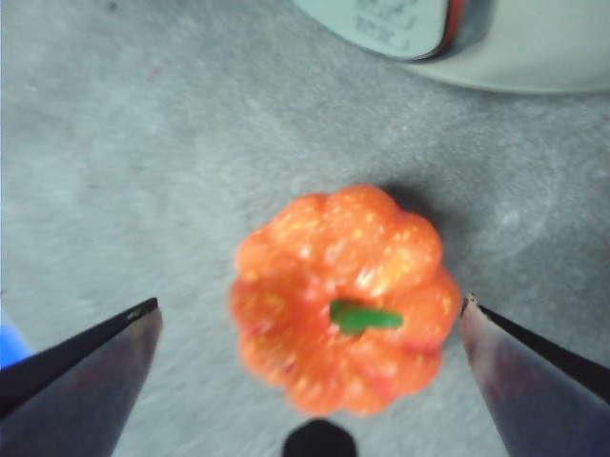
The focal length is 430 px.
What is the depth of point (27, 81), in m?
0.22
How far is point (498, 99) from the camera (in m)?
0.18
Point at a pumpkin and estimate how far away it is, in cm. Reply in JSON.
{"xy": [345, 298], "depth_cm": 14.1}
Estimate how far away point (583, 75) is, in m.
0.13
